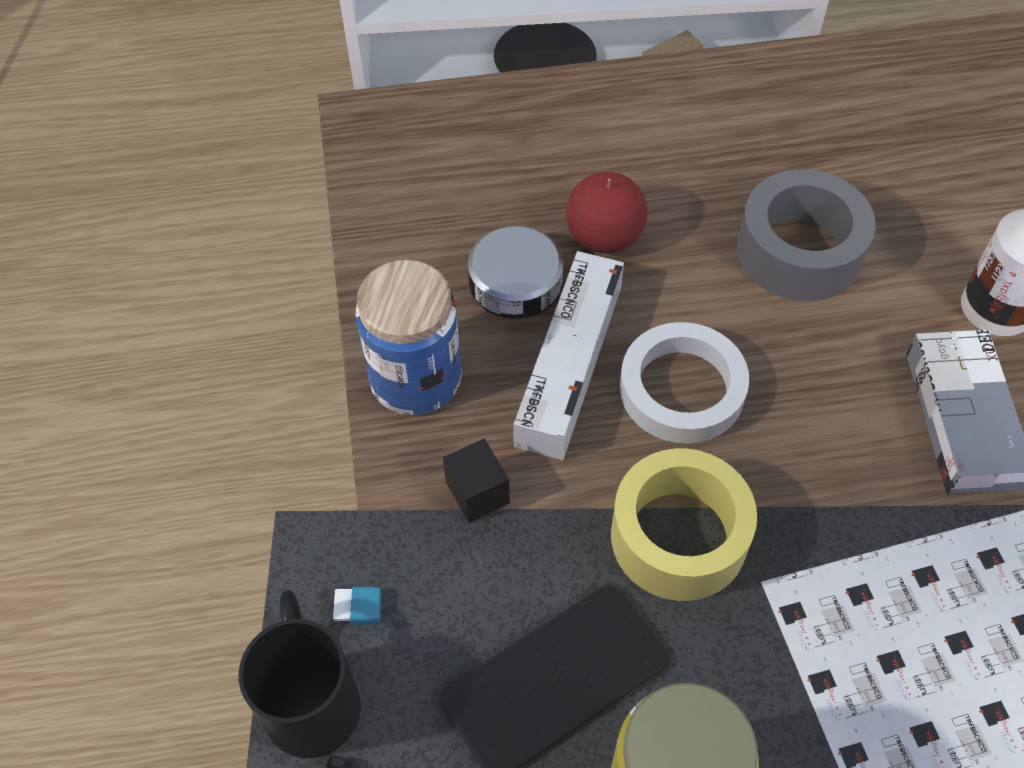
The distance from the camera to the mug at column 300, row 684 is 86.9 cm.
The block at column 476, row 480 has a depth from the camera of 91.3 cm.
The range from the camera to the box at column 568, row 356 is 98.1 cm.
